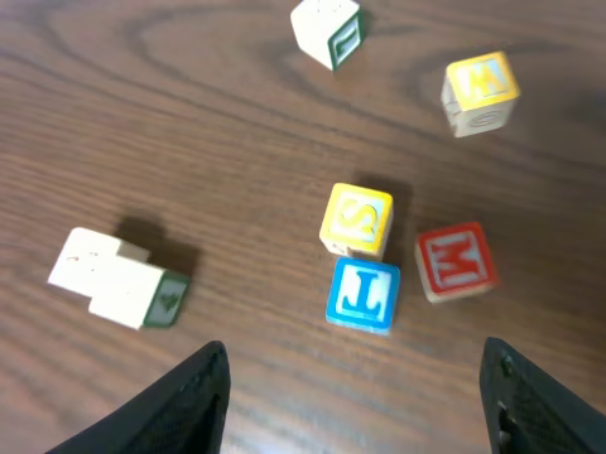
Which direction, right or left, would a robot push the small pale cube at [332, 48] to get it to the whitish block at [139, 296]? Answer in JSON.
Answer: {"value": "left"}
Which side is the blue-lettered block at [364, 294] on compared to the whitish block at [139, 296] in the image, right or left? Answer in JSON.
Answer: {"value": "right"}
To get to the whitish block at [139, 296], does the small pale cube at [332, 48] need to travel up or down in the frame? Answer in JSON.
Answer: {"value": "down"}
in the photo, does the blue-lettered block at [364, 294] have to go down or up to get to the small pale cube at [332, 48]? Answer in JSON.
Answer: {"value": "up"}
